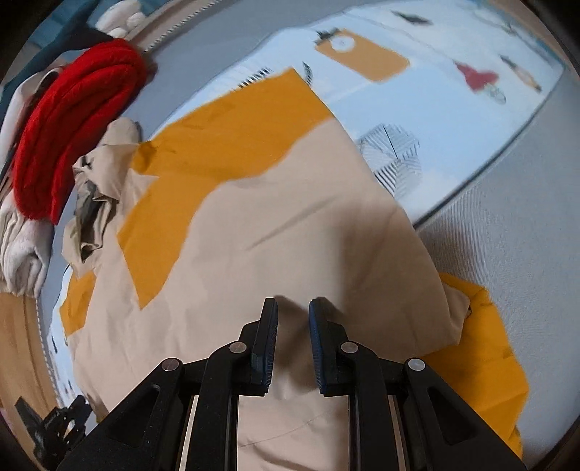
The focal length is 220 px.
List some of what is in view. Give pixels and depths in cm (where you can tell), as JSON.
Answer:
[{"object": "hood", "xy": [97, 174]}, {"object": "jacket", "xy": [272, 217], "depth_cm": 14.0}, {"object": "red knit garment", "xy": [69, 120]}]

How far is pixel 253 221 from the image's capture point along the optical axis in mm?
143

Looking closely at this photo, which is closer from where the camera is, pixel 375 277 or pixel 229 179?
pixel 375 277

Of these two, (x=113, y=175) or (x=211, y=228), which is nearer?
(x=211, y=228)

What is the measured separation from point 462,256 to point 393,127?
11.2 centimetres

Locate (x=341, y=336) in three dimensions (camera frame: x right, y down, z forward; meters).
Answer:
(0.022, 0.039, 0.088)

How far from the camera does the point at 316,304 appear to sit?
0.111m

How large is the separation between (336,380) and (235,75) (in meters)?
0.328

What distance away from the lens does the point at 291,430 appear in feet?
0.395

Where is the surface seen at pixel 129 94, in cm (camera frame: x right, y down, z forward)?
(-39.1, -36.3, 33.7)

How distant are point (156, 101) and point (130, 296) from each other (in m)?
0.347

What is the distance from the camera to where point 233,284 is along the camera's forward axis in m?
0.140

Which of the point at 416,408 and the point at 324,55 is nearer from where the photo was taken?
the point at 416,408

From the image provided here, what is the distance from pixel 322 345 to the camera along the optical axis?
0.081m

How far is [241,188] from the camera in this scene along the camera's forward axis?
153mm

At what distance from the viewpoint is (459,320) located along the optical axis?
0.335 ft

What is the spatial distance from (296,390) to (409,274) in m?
0.102

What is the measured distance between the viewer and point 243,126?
0.180m
